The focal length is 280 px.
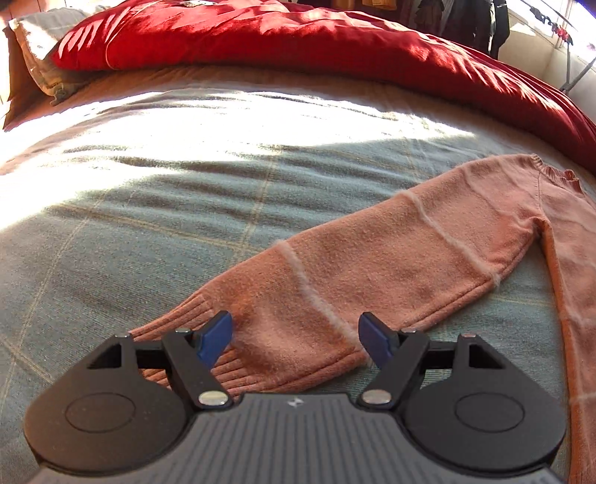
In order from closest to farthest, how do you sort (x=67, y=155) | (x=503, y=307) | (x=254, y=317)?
1. (x=254, y=317)
2. (x=503, y=307)
3. (x=67, y=155)

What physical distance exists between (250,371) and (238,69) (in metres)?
0.525

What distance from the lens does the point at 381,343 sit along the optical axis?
10.8 centimetres

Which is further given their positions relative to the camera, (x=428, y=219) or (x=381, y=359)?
(x=428, y=219)

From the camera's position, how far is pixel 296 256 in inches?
7.37

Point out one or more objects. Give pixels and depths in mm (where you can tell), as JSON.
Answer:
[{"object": "grey-green checked blanket", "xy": [148, 231], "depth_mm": 198}, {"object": "pillow", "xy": [40, 56]}, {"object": "red duvet", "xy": [298, 40], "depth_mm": 394}]

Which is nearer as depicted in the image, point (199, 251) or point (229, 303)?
point (229, 303)

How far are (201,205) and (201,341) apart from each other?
0.482 feet

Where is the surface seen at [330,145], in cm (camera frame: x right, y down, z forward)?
(4.0, -11.9, 29.4)

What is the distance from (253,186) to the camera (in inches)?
9.49

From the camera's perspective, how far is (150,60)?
1.398ft

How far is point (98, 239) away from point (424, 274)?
25.9 centimetres

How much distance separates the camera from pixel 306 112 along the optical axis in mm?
342

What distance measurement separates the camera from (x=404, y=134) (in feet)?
1.104

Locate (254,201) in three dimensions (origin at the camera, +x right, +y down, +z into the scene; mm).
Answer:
(-35, -42, 230)

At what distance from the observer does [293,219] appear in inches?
8.71

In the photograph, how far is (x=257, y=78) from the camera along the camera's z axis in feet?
1.387

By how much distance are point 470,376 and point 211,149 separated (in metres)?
0.290
